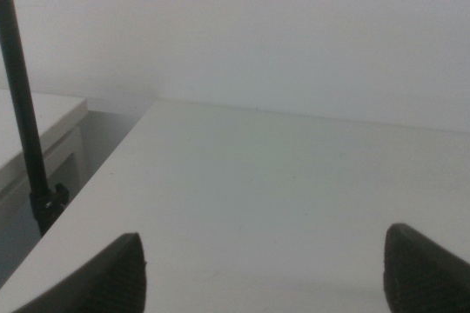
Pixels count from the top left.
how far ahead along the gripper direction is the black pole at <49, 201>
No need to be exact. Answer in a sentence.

Projected onto the approach axis, the distance from the fingertips to the black pole at <49, 201> comes to 311 mm.

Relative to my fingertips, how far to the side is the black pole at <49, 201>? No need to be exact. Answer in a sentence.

The left/right displacement of the black pole at <49, 201> relative to the tool tip is 242 mm left.

